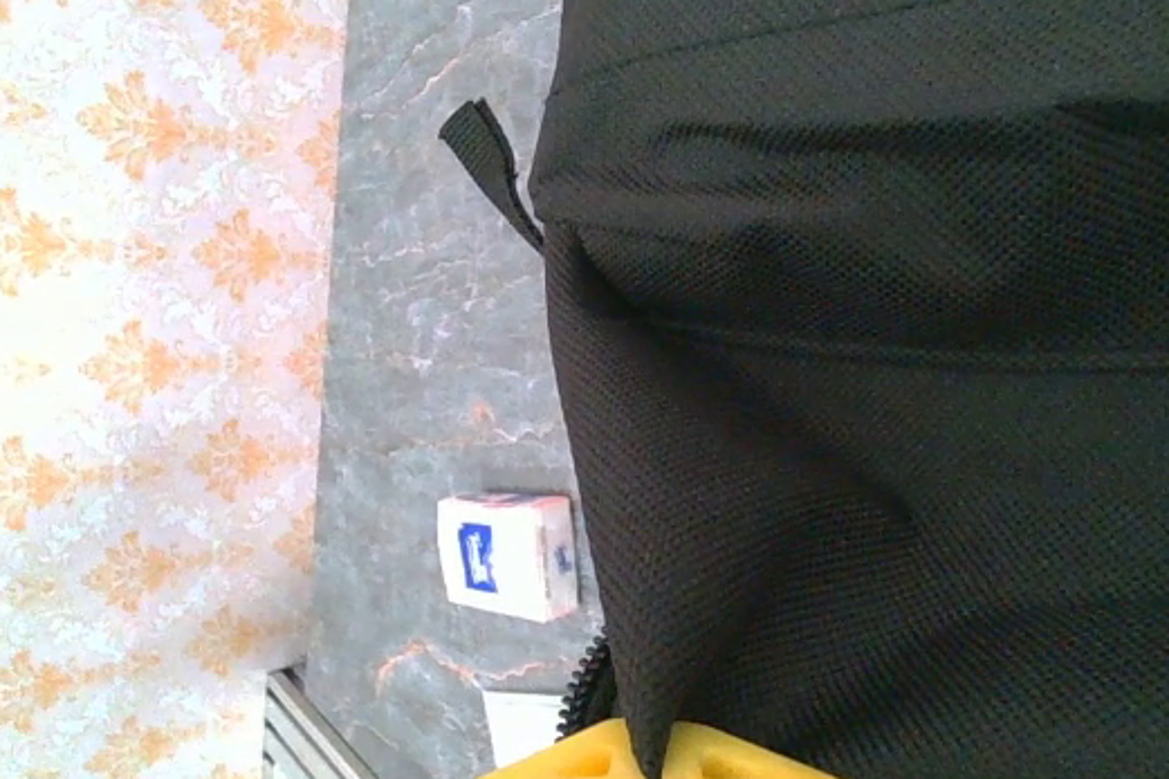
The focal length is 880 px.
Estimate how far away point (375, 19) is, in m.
0.485
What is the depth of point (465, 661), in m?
0.484
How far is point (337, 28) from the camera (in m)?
0.557
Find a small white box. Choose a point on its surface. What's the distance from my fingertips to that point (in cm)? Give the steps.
Where the fingertips would meet: pixel (665, 762), depth ≈ 9.3 cm
Small white box: pixel (508, 560), depth ≈ 39.9 cm
Ahead = object depth - fingertip depth = 39.9 - 9.3 = 30.6 cm
Right of the fingertips ≈ -7.0 cm
Down from the fingertips ≈ 2.3 cm
Distance = √(ahead² + right² + down²) = √(30.6² + (-7.0)² + 2.3²) = 31.5 cm
